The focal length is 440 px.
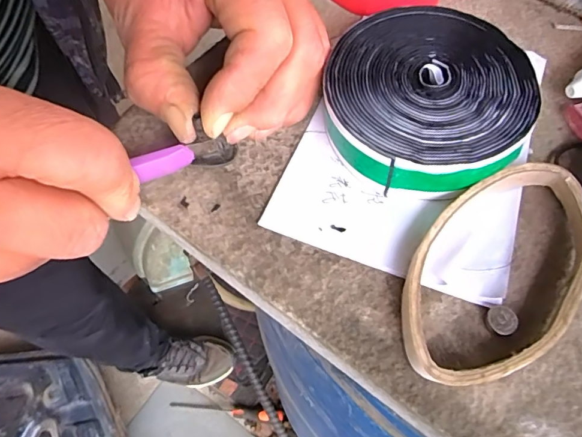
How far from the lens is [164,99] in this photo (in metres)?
0.19

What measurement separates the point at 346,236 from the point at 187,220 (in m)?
0.07

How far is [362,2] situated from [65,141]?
18.2cm

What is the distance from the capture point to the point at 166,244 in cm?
94.6

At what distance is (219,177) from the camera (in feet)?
0.69

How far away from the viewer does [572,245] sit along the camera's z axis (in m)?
0.18

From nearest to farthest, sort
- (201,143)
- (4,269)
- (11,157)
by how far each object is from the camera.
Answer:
(11,157) < (4,269) < (201,143)

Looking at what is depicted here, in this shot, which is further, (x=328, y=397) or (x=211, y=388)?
(x=211, y=388)

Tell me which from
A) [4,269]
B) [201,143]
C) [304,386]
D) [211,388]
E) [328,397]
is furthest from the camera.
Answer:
[211,388]

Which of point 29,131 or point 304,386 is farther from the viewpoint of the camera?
point 304,386

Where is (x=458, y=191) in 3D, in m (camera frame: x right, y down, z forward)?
(0.073, -0.012, 0.189)

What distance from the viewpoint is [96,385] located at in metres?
1.01

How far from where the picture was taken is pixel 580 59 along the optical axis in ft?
0.77

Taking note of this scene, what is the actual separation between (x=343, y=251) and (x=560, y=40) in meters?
0.19

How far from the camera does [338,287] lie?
0.18 meters

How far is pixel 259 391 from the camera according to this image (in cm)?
92.7

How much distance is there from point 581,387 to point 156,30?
8.73 inches

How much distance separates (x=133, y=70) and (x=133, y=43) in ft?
0.04

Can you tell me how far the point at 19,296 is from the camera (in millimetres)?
575

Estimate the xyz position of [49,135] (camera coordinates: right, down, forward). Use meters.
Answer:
(-0.076, -0.026, 0.145)

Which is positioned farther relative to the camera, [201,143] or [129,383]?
[129,383]

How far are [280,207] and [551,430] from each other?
5.24 inches

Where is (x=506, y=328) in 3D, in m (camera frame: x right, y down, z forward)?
(0.082, 0.042, 0.162)
